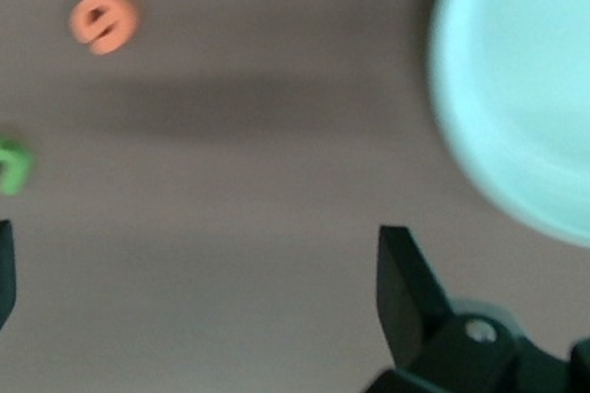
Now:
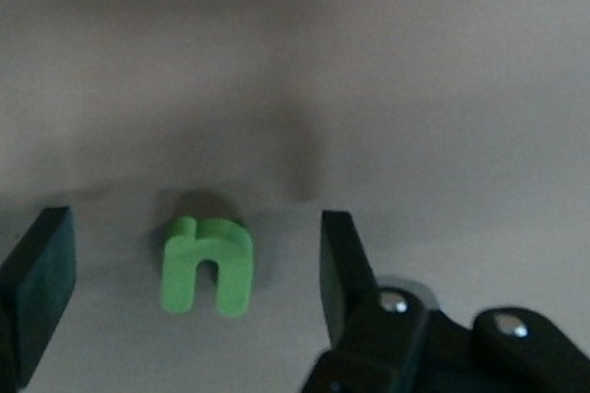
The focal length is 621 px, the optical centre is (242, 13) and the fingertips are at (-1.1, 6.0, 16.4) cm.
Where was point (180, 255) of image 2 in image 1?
out of view
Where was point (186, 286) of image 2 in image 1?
out of view
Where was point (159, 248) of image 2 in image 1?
out of view
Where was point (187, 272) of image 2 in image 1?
out of view
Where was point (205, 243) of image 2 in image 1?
[4, 152]
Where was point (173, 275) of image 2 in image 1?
out of view
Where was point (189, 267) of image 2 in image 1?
out of view
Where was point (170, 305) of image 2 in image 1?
out of view
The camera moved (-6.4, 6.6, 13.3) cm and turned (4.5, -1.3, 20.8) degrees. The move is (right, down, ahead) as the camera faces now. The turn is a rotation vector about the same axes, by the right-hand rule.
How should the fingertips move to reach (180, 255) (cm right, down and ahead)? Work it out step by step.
Match in image 1: out of view, so can't triangulate
Depth ≈ 15.4 cm
Right of the camera = (x - centre x) × depth / focal length = (180 - 242) × 15.4 / 621 = -1.5 cm
Down from the camera = (y - centre y) × depth / focal length = (255 - 13) × 15.4 / 621 = 6.0 cm
Offset = (right, down, depth) - fingertips = (-1.5, 6.0, 15.4) - (-1.1, 6.0, 16.4) = (-0.4, 0.0, -1.0) cm
Between the fingers? yes
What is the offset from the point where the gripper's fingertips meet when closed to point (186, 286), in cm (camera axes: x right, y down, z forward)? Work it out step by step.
Match in image 1: out of view, so can't triangulate
Depth ≈ 15.6 cm
Right of the camera = (x - centre x) × depth / focal length = (186 - 242) × 15.6 / 621 = -1.4 cm
Down from the camera = (y - centre y) × depth / focal length = (286 - 13) × 15.6 / 621 = 6.9 cm
Offset = (right, down, depth) - fingertips = (-1.4, 6.9, 15.6) - (-1.1, 6.0, 16.4) = (-0.3, 0.9, -0.8) cm
Between the fingers? yes
